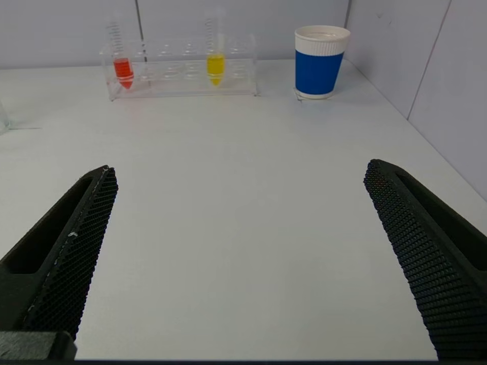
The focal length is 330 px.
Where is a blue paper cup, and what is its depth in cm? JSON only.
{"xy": [320, 39], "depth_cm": 44.3}
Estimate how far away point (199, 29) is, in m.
0.639
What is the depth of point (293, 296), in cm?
24.0
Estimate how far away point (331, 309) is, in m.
0.231
